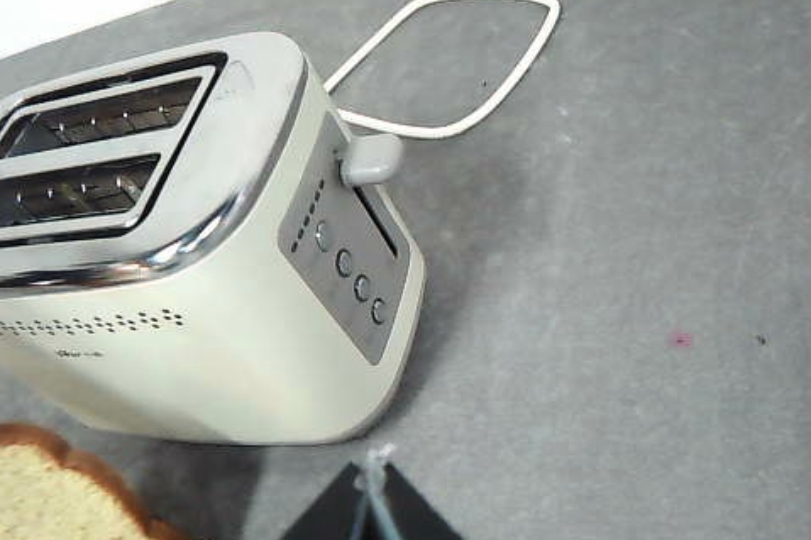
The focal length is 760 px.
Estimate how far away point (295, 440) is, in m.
0.424
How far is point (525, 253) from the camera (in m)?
0.464
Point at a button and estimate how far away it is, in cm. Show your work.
Location: (369, 158)
Edge pixels: (341, 160), (400, 160)
Span in pixels = 400 - 341 = 59 px
Actual span: about 2.8 cm
Depth = focal length * actual span / span in pixels = 760 * 2.8 / 59 = 36.1 cm
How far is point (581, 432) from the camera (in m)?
0.386
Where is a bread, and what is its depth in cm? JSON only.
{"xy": [19, 534], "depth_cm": 34.1}
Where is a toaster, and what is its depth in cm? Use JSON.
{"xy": [165, 283], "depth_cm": 31.5}
